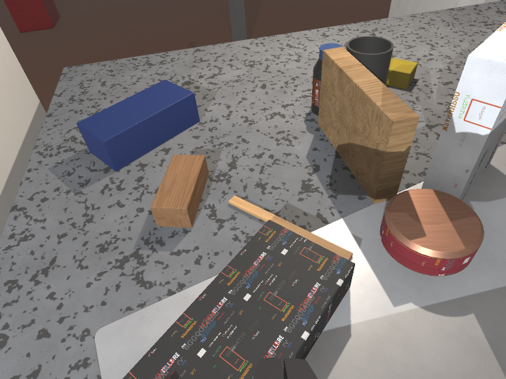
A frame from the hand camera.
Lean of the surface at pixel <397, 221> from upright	90°
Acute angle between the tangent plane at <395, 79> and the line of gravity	0°
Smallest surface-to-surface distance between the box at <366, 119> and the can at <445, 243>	0.017 meters
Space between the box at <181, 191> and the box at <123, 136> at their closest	0.067 meters
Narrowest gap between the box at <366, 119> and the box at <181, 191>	0.166 meters
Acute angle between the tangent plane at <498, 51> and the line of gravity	90°
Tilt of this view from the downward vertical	46°
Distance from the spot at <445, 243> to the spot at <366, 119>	0.141 meters
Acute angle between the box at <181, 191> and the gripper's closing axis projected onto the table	84°
